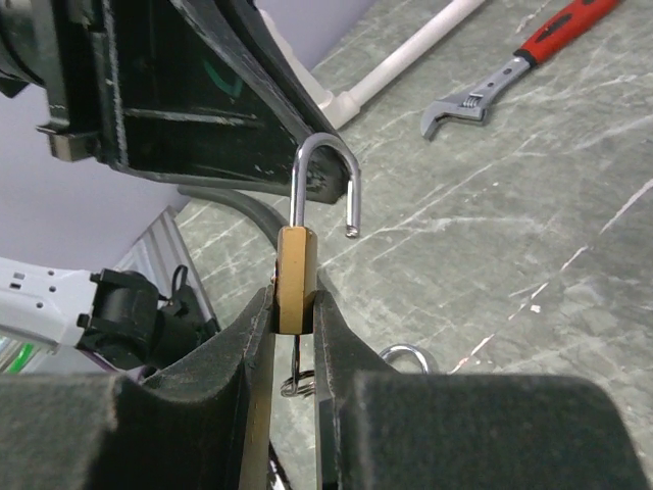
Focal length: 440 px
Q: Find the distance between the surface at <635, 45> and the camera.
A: 0.40 m
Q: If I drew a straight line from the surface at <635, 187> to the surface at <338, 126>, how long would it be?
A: 0.34 m
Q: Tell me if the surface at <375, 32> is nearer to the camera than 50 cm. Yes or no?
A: no
